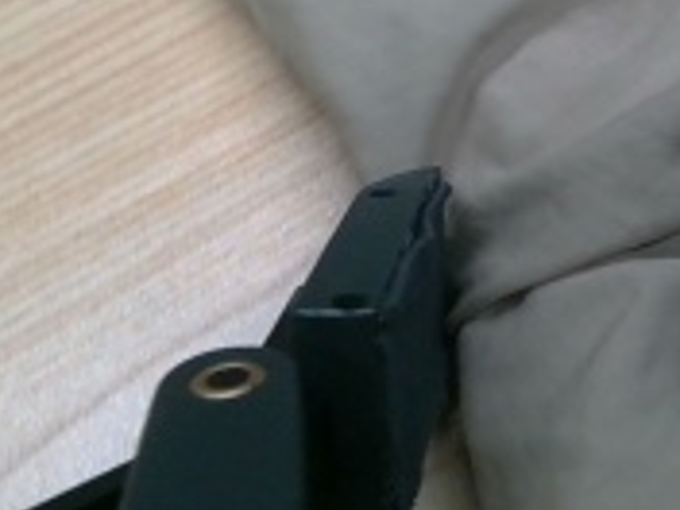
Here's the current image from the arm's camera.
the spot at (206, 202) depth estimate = 12.9 centimeters
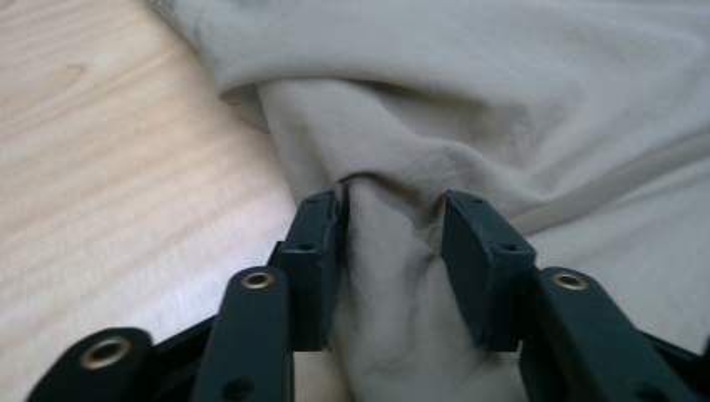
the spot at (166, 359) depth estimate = 6.5 centimeters
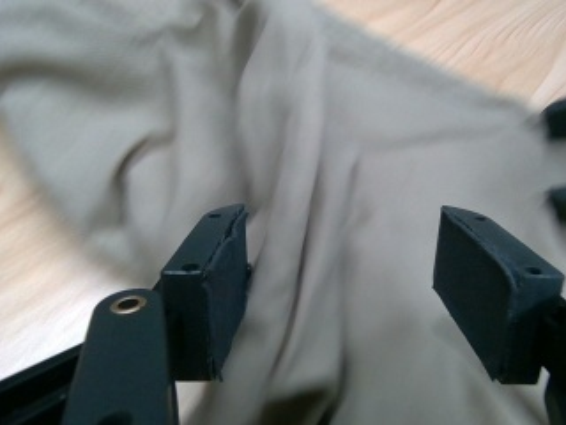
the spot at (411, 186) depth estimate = 20.2 centimeters
